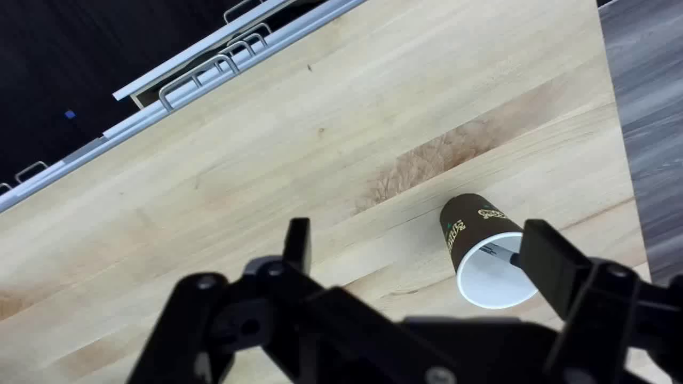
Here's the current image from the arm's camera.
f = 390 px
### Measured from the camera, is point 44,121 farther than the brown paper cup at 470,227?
Yes.

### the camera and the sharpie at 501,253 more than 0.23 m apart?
Yes.

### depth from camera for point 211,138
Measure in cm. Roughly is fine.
Roughly 40 cm.

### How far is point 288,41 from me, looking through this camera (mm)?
Approximately 371 mm.

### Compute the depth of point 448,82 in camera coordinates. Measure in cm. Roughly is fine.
39 cm from the camera.

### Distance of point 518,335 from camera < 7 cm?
No.

